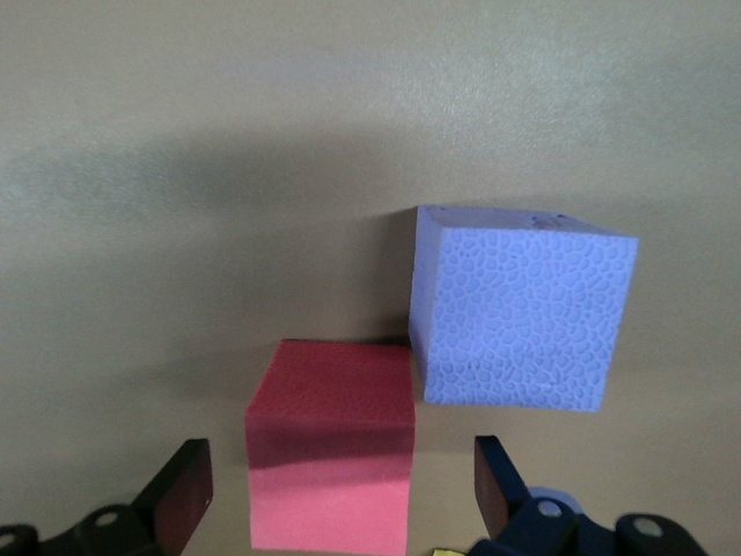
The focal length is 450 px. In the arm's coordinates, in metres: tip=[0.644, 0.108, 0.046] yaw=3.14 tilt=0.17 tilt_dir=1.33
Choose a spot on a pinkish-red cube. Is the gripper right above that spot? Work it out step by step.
Pinkish-red cube: pixel (332, 458)
Where the gripper would land: (343, 443)
Offset right in the image ≈ -0.003 m
Offset up in the image ≈ 0.002 m
Image right, in the arm's axes = (cos(yaw), sin(yaw)) = (cos(3.14), sin(3.14)) = (-1.000, 0.002)
Image up, in the arm's axes = (-sin(yaw), cos(yaw)) = (-0.002, -1.000)
Move = offset right · image right + offset up · image up = -0.003 · (-1.000, 0.002) + 0.002 · (-0.002, -1.000) = (0.003, -0.002) m
Goal = tip + move = (0.644, 0.108) + (0.003, -0.002) = (0.647, 0.106) m
Distance to move = √(0.003² + (-0.002)²) = 0.004 m
Lined up (within 0.02 m)? 0.004 < 0.02, so yes
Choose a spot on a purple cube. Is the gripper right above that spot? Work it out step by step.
Purple cube: pixel (521, 308)
Where the gripper would land: (343, 443)
Offset right in the image ≈ 0.057 m
Offset up in the image ≈ 0.056 m
Image right, in the arm's axes = (cos(yaw), sin(yaw)) = (cos(3.14), sin(3.14)) = (-1.000, 0.002)
Image up, in the arm's axes = (-sin(yaw), cos(yaw)) = (-0.002, -1.000)
Move = offset right · image right + offset up · image up = 0.057 · (-1.000, 0.002) + 0.056 · (-0.002, -1.000) = (-0.057, -0.056) m
Goal = tip + move = (0.644, 0.108) + (-0.057, -0.056) = (0.587, 0.052) m
Distance to move = √((-0.057)² + (-0.056)²) = 0.080 m
Lined up (within 0.02 m)? 0.080 ≥ 0.02, so no
